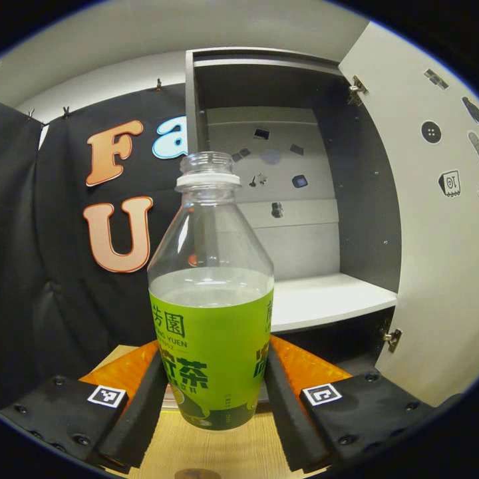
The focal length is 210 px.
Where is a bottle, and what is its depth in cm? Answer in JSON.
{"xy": [211, 268], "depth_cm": 9.0}
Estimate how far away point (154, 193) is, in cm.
74.7
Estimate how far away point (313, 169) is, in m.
0.56
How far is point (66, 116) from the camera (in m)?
0.74
